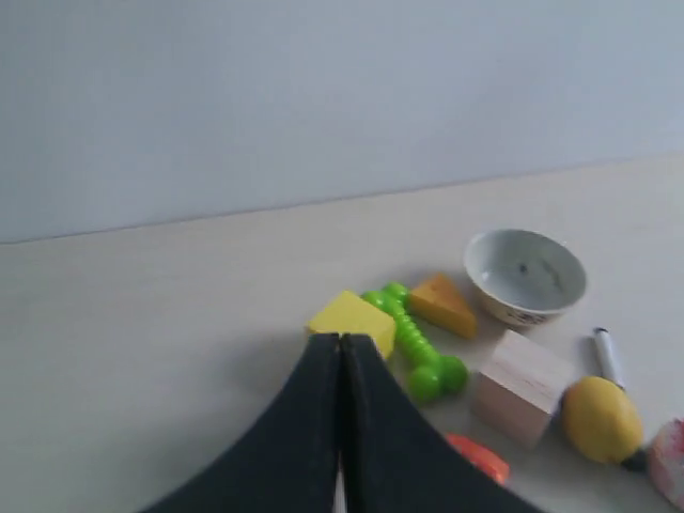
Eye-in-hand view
Estimate the real-world distance between point [29, 338] and point [169, 302]. (in millimetres) Answer in JSON.
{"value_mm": 135}

Point [29, 338] closer than 1000 mm to the lens? Answer in JSON.
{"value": true}

which one is more distant point [169, 302] or point [226, 400]
Answer in JSON.
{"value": "point [169, 302]"}

How far away does point [118, 342] sit from the point where this was shot? (in millimetres) Answer in JSON.
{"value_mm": 527}

